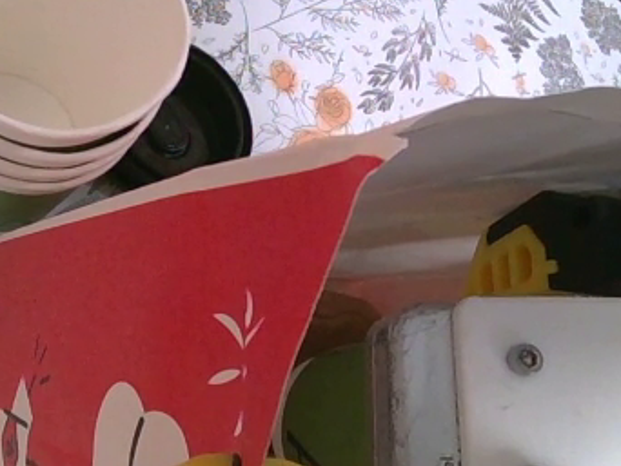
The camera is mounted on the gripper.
(1) Is the black round lid at (204, 126) in excess of 77 cm from the lens?
Solution: no
(2) By what amount is the spot at (534, 62) deeper than the spot at (211, 209)? Tell me briefly.
Solution: The spot at (534, 62) is 47.4 cm farther back.
(3) Is the spot at (147, 390) less than 10 cm out from the lens?
Solution: no
(4) How far does the spot at (275, 276) lie from the point of view of this shot? Tell me briefly.
Solution: 9.3 cm from the camera.
